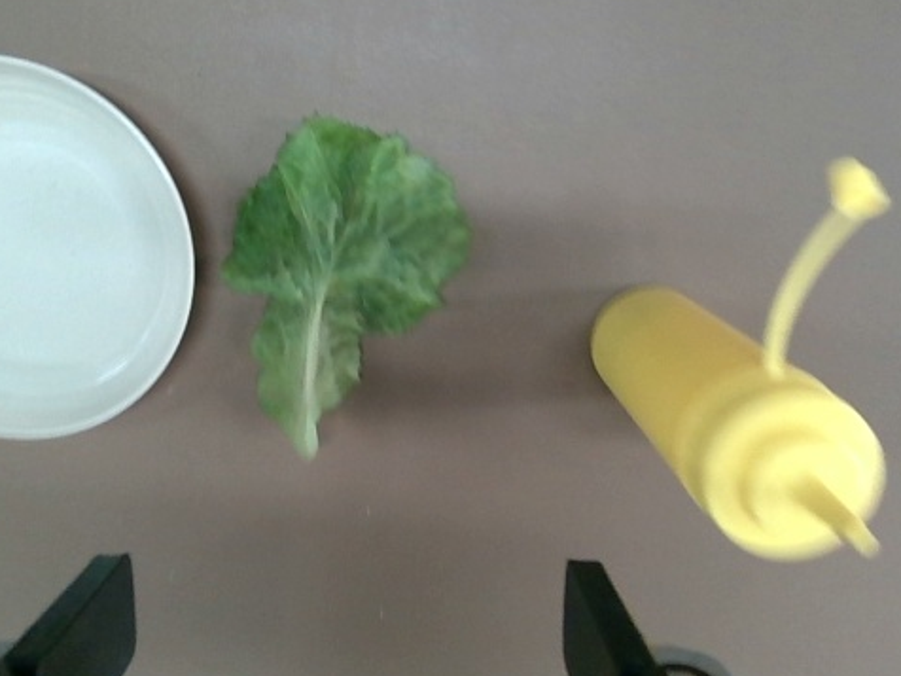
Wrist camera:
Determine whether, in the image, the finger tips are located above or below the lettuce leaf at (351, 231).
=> Below.
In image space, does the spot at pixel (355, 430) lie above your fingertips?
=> Yep.
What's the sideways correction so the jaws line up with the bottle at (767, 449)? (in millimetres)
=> Right by 134 millimetres.
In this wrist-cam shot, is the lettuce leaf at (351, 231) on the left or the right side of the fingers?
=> Left.
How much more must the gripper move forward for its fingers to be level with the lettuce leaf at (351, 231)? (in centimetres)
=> 22.6 centimetres.
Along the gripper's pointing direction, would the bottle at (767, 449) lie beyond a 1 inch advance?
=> Yep.
